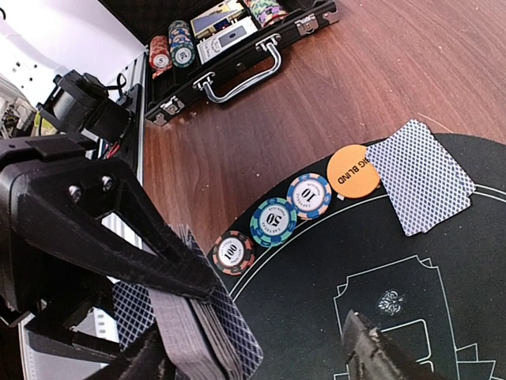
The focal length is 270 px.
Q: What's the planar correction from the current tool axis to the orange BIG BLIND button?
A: Adjust 8.0 centimetres to the right and 0.7 centimetres up.
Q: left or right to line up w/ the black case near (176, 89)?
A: Easy: left.
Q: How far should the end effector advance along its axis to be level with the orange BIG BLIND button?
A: About 14.0 centimetres along the axis.
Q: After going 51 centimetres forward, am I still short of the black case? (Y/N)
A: N
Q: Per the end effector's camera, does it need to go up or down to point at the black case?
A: Shift up, then it points at the black case.
